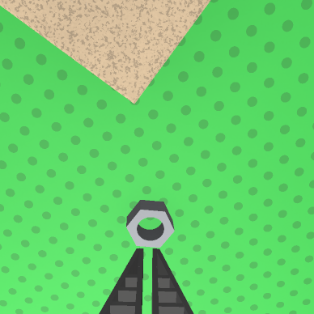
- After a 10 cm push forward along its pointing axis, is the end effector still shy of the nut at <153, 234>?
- No
